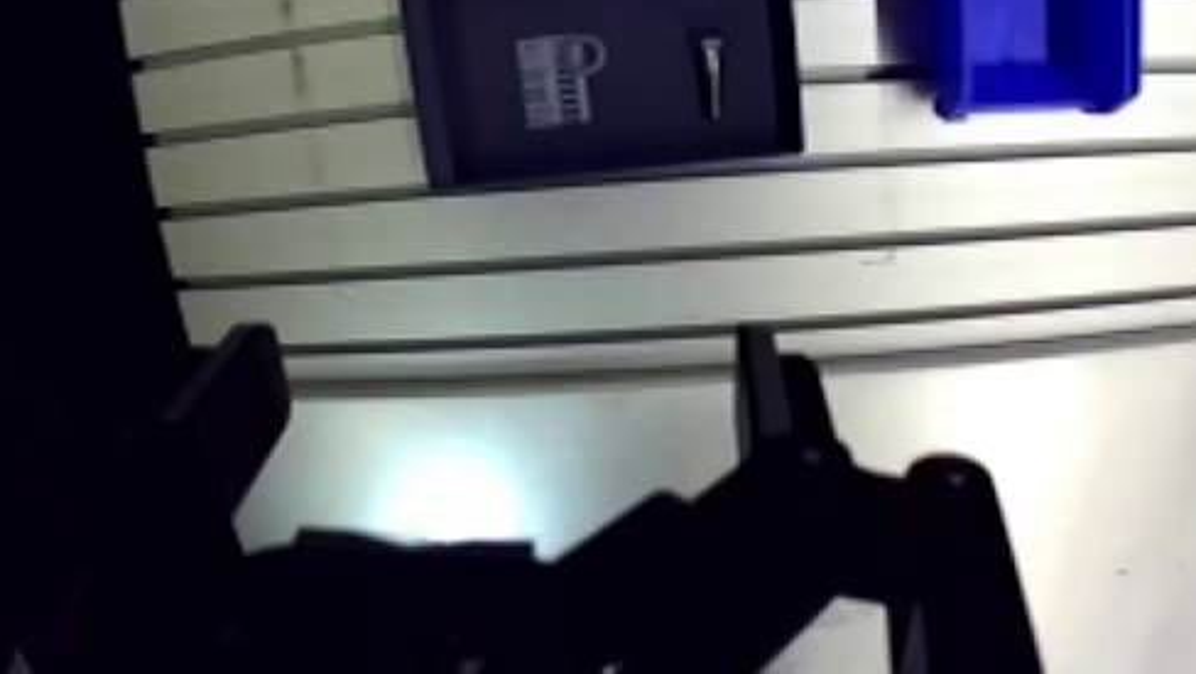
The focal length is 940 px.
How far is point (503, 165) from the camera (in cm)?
53.5
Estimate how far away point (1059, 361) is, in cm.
56.1
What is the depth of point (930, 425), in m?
0.571
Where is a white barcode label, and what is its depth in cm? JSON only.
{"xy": [564, 57], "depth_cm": 51.4}
